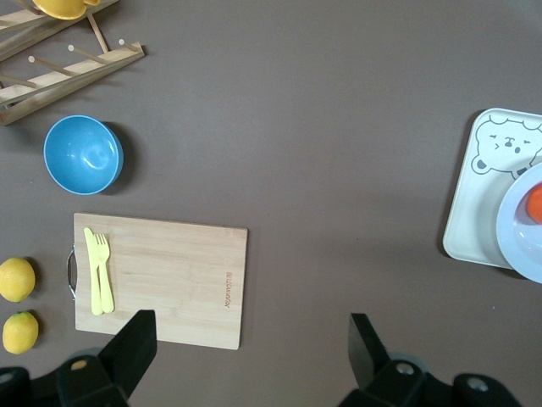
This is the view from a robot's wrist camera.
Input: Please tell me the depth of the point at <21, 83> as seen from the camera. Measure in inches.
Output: Somewhere near 20.0 inches.
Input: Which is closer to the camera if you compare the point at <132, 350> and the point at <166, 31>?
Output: The point at <132, 350> is in front.
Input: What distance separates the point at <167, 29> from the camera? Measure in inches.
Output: Depth: 22.4 inches.
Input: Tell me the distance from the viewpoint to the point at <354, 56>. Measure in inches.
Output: About 21.9 inches from the camera.
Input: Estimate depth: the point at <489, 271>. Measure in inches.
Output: The depth is 23.4 inches.
